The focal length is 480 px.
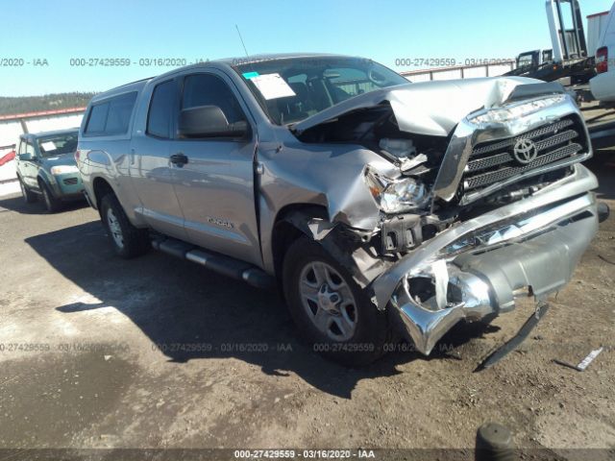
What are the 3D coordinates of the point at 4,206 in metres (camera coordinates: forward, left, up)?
(13.28, 8.42, 0.68)

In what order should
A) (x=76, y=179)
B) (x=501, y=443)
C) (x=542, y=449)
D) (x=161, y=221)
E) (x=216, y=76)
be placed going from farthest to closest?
1. (x=76, y=179)
2. (x=161, y=221)
3. (x=216, y=76)
4. (x=542, y=449)
5. (x=501, y=443)

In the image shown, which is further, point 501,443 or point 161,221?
point 161,221

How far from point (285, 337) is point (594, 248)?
9.53 ft

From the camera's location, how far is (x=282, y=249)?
3.38 meters

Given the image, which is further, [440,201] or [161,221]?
[161,221]

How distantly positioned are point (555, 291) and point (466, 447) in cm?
103

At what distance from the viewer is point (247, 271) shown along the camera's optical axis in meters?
3.69

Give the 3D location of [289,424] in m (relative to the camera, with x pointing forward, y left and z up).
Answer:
(2.67, 0.10, -1.08)

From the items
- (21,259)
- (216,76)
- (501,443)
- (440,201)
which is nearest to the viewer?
(501,443)

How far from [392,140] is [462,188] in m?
0.48

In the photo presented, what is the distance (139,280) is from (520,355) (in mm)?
4003

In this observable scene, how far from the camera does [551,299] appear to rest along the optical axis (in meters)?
3.61

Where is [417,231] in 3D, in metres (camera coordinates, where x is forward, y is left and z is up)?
(2.59, -0.59, -0.01)

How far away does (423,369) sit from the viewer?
2.98 m

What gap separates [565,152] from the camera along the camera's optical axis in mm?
3109

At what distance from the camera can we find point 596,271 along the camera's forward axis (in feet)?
12.8

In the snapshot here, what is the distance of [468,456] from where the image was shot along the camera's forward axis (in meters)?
2.28

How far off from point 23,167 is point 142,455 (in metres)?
11.8

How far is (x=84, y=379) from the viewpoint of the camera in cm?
348

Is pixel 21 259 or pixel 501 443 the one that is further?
pixel 21 259

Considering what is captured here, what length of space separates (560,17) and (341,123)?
1142cm

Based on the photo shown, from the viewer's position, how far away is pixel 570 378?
2.69 m
